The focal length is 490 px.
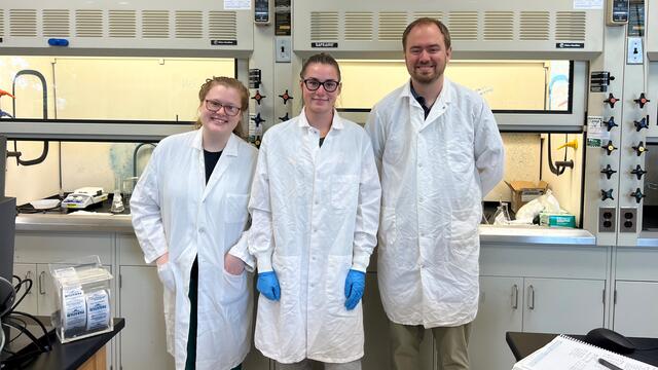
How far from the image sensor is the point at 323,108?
5.83ft

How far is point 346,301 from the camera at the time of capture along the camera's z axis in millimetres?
1783

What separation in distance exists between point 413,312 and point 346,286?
329 mm

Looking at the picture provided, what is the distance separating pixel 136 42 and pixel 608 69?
2.24 meters

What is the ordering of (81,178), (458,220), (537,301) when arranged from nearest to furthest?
1. (458,220)
2. (537,301)
3. (81,178)

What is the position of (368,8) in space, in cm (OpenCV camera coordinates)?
(19, -83, 230)

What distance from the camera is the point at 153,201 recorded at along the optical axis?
2.02 m

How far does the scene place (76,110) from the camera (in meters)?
2.72

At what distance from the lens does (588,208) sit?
2340 mm

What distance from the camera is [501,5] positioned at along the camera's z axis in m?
2.26

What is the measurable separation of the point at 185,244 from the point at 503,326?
5.04 ft

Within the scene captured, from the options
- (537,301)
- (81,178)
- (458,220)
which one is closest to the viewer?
(458,220)

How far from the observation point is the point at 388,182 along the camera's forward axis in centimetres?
196

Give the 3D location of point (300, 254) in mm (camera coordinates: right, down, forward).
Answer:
(-105, 257, 1801)

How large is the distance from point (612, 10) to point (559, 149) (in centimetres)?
72

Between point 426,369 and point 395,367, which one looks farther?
point 426,369

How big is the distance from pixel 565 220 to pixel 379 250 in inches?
42.7

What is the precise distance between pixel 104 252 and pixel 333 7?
64.4 inches

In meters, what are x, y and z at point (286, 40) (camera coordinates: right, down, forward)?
(-0.20, -0.69, 2.33)

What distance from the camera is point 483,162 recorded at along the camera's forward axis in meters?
1.96

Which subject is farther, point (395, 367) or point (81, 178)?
point (81, 178)

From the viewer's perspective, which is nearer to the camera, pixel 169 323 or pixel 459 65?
pixel 169 323

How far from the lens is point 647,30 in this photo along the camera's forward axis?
2217mm
